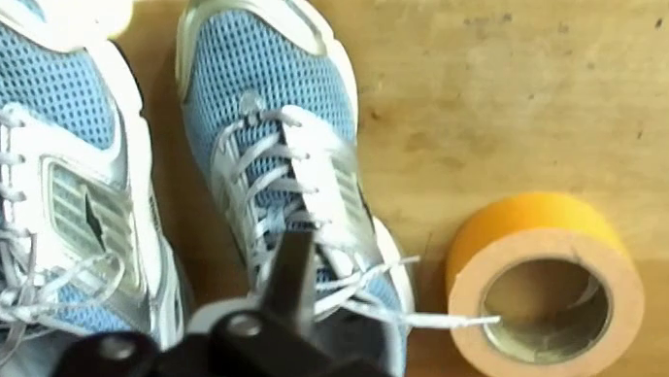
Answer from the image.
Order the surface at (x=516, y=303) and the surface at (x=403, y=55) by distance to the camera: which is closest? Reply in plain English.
Of the two, the surface at (x=516, y=303) and the surface at (x=403, y=55), the one nearest the camera is the surface at (x=403, y=55).
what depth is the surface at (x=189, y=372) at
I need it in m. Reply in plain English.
Relative to the camera, the surface at (x=189, y=372) sits at a depth of 0.113 metres.
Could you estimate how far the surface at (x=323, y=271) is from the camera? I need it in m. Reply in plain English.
The distance from the camera to the surface at (x=323, y=271) comes out to 0.366 metres.
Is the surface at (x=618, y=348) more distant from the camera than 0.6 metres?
No.
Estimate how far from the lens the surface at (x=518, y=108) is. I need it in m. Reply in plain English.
Seen from the camera, the surface at (x=518, y=108) lies at a depth of 0.427 metres.
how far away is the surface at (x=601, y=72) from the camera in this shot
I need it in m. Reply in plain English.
The range from the camera to the surface at (x=601, y=72) is 0.413 metres.
